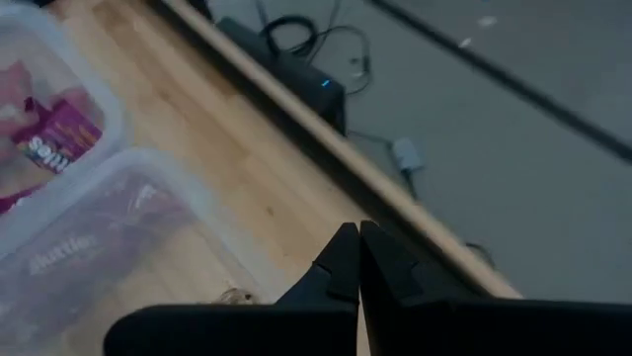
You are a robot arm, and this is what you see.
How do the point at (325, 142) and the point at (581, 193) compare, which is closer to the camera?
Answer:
Looks like the point at (325, 142).
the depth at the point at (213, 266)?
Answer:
I'd estimate 30 centimeters.
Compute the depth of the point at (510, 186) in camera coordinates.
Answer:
116 centimeters or so.
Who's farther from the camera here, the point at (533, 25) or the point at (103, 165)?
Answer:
The point at (533, 25) is more distant.
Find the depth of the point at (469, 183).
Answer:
The camera is 118 centimeters from the point at (469, 183).
